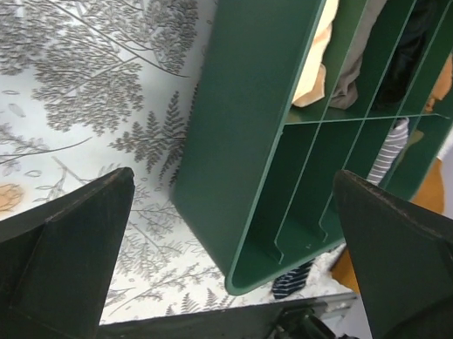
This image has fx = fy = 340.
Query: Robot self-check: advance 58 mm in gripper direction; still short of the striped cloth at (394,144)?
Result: Yep
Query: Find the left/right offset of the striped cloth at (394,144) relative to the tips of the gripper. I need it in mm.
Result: Right 156 mm
